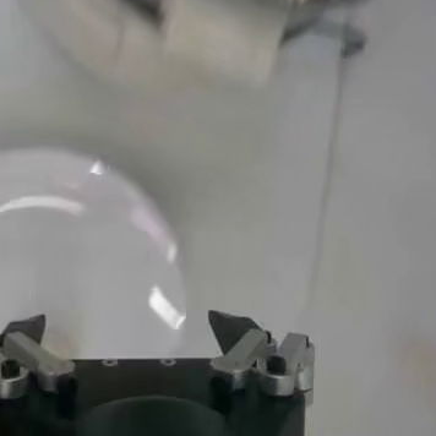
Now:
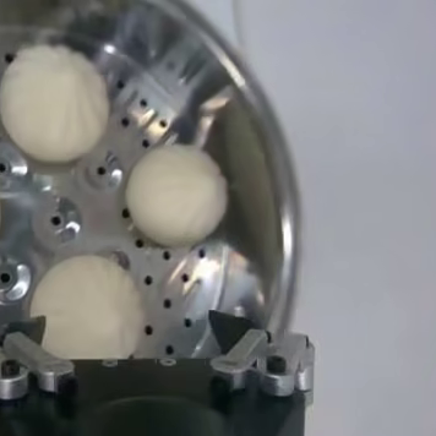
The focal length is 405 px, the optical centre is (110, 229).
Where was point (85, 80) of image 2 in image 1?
out of view
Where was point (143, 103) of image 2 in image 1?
out of view
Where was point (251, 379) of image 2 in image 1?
on the gripper
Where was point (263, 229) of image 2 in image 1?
out of view
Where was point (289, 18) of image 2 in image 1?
out of view
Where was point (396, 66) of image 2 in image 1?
out of view
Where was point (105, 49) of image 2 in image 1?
out of view
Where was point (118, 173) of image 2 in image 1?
out of view
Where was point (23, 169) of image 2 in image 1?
out of view
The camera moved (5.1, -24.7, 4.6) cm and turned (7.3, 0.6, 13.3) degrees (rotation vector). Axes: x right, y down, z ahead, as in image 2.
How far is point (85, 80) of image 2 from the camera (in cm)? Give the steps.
Match in image 1: out of view, so can't triangulate
Depth ~ 25.7 cm
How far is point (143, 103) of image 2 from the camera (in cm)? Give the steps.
Match in image 1: out of view, so can't triangulate
Depth ~ 31.7 cm
